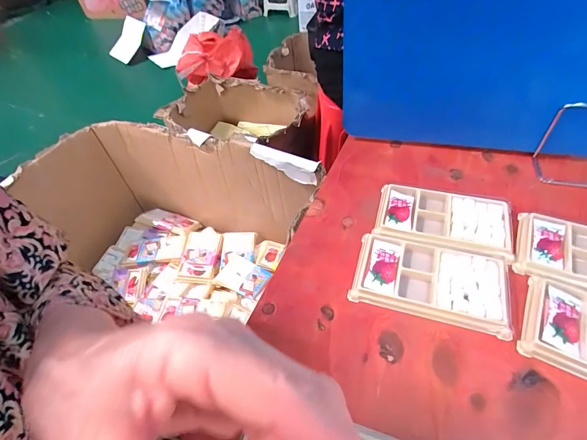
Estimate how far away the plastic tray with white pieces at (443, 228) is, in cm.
36.2
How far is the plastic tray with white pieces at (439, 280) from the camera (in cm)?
32.1
